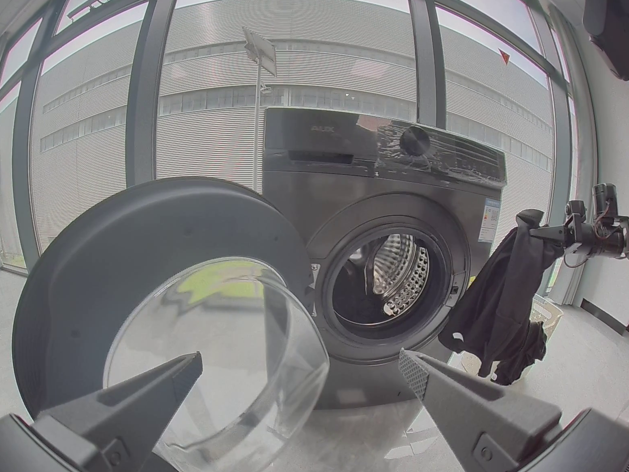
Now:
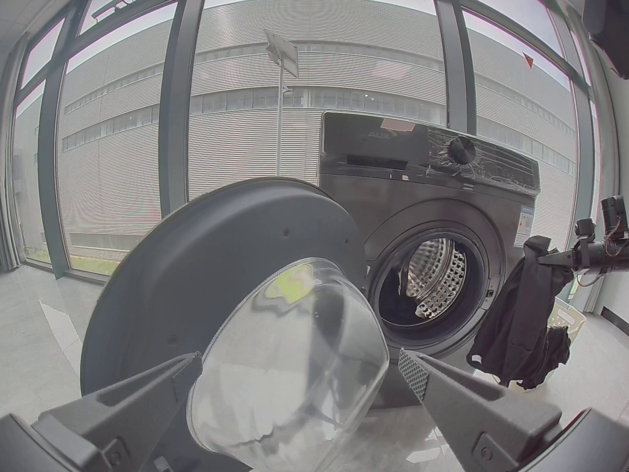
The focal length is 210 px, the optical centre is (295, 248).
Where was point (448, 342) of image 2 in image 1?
[412, 341]
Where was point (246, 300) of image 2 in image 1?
[151, 298]
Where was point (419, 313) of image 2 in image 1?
[387, 310]
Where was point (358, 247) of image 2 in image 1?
[295, 243]
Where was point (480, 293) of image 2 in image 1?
[444, 290]
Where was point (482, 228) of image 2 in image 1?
[443, 224]
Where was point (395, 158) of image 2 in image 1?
[342, 152]
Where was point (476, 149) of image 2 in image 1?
[431, 140]
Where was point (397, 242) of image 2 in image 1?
[348, 239]
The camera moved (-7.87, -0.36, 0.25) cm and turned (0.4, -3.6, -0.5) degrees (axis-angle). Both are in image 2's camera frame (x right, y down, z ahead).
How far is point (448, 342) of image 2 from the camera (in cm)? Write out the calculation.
In image 1: (412, 341)
Lens distortion: too large to triangulate
Depth ~ 48.5 cm
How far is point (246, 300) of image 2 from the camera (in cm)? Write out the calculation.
In image 1: (151, 298)
Lens distortion: too large to triangulate
Depth ~ 17.4 cm
